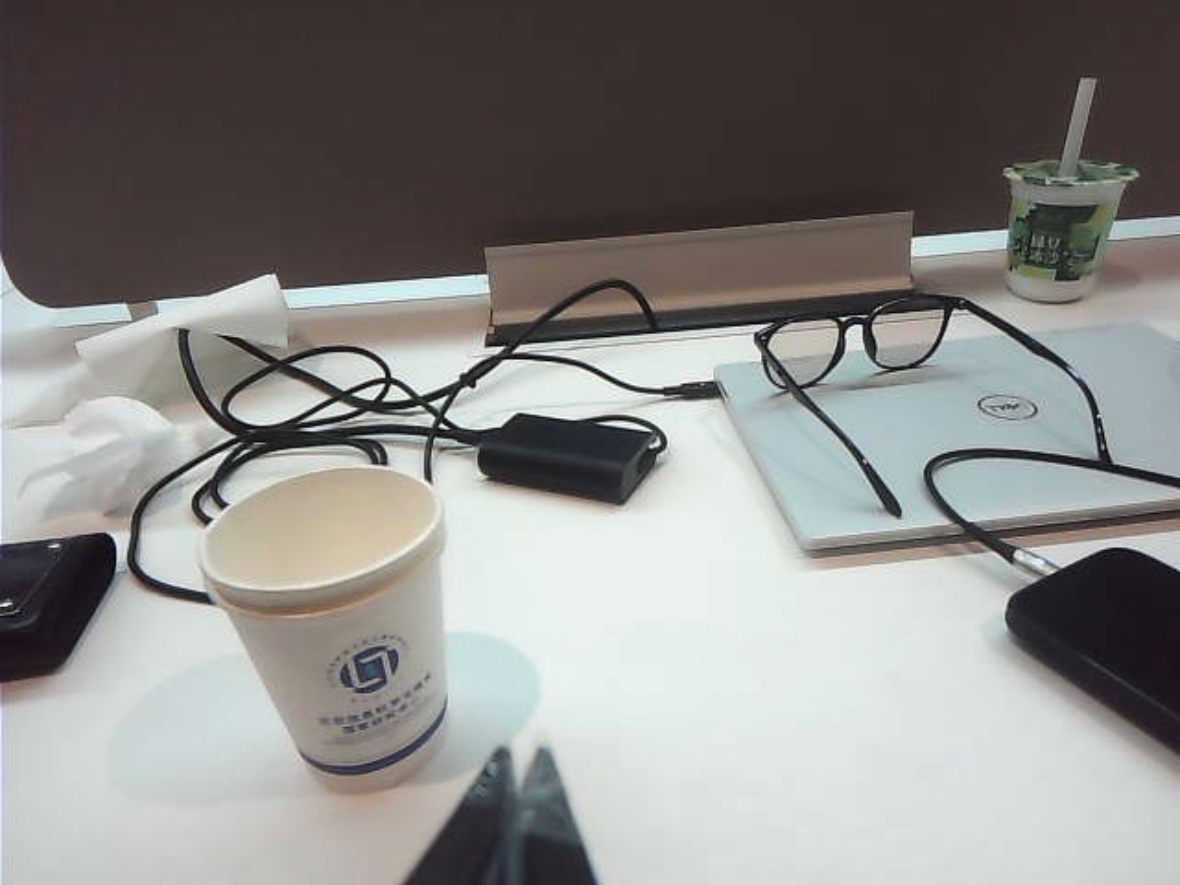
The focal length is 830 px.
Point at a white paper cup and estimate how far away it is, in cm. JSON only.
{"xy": [330, 624], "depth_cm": 24.8}
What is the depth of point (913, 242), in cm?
78.0
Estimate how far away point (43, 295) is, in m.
0.753
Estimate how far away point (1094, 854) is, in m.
0.253
